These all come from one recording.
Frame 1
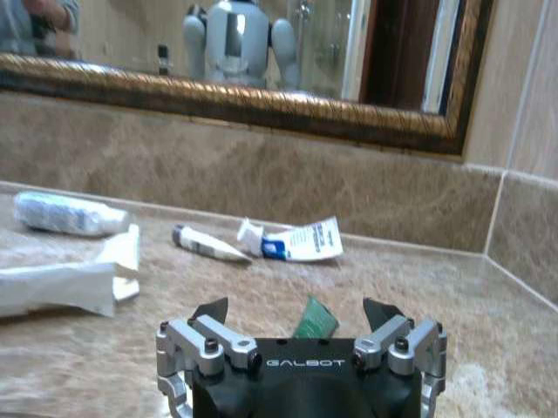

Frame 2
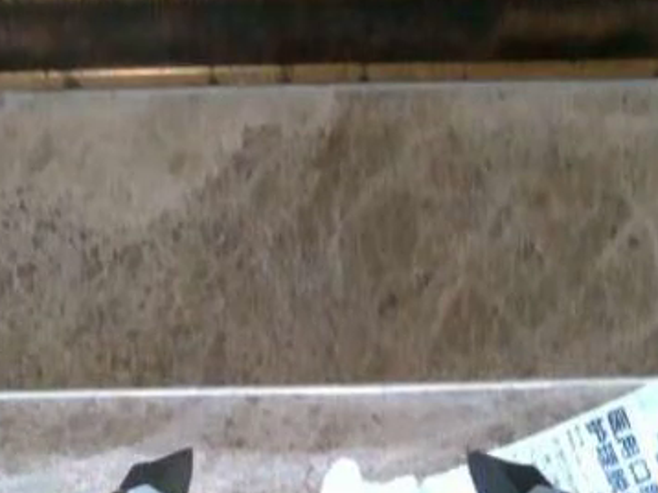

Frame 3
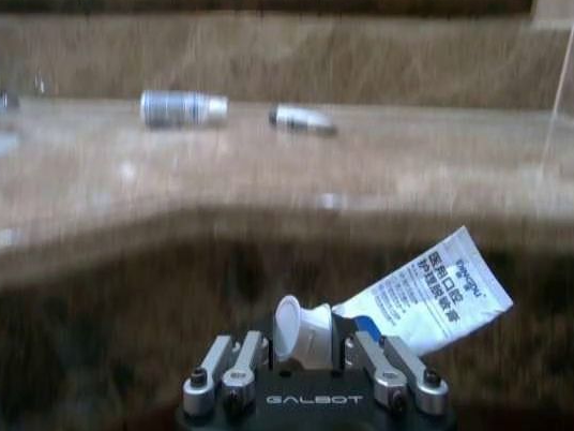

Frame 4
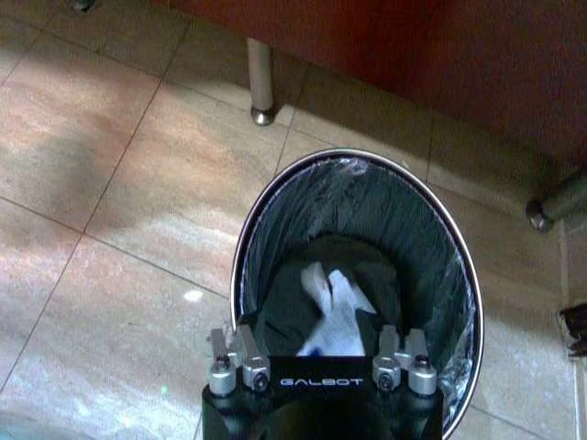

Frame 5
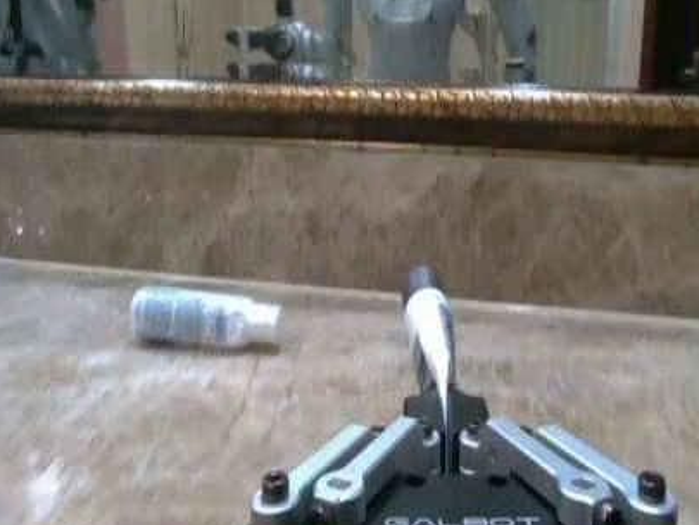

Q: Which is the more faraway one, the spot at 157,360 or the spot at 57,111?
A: The spot at 57,111
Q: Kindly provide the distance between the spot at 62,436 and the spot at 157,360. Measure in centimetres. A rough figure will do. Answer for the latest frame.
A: ~10 cm
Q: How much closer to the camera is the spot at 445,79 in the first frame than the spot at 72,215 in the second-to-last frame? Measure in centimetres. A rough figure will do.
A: 7 cm
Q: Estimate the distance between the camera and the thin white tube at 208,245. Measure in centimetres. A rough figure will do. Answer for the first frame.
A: ~39 cm
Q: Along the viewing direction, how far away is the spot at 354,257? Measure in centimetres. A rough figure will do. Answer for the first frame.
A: ~45 cm
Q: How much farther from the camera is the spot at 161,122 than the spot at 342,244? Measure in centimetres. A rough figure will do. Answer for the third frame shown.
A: ~25 cm
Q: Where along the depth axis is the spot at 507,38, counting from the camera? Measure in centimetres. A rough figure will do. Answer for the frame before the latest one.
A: ~34 cm
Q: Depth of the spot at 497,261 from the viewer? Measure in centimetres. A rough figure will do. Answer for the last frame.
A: ~60 cm
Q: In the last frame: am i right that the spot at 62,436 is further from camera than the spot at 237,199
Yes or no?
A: No
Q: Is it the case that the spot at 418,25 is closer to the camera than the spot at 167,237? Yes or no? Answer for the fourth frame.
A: Yes
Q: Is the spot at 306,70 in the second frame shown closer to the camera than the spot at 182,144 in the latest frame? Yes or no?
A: Yes
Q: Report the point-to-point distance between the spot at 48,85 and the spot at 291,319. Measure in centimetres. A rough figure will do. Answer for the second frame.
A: ~15 cm
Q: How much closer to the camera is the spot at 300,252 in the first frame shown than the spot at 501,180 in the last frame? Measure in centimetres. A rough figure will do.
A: 17 cm
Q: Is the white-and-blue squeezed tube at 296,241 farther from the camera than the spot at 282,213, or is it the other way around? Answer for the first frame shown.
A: The spot at 282,213
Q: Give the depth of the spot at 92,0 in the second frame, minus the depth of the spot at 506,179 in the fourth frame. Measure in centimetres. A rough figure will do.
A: -35 cm
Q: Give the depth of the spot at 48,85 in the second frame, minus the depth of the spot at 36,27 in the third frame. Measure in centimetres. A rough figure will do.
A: -39 cm
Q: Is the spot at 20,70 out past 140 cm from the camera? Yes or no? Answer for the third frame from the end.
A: No
